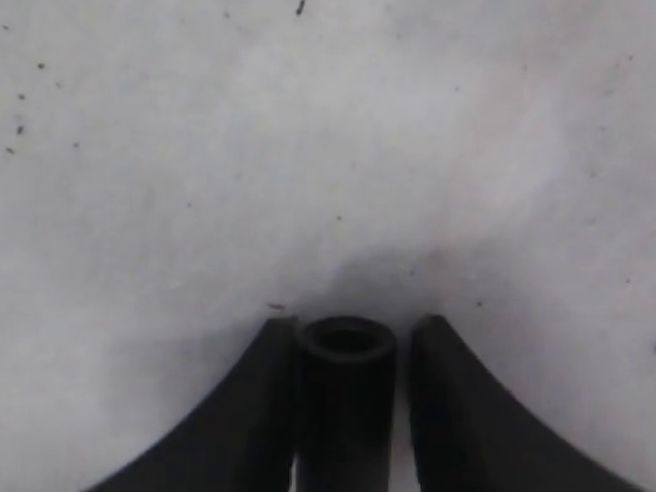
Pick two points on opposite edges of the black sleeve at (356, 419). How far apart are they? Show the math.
Real size ≈ 1.7 cm
Edges: (298, 418), (392, 420)
Apparent size = √((392 − 298)² + (420 − 418)²) = 94 px
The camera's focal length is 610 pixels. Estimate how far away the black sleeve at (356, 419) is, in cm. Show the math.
Distance = focal length × real size ÷ apparent size = 610 × 1.7 ÷ 94 = 11.0 cm
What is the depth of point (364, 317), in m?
0.124
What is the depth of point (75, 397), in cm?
12.8
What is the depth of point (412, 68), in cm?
11.2
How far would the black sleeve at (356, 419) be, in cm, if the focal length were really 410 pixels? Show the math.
Distance = focal length × real size ÷ apparent size = 410 × 1.7 ÷ 94 = 7.4 cm
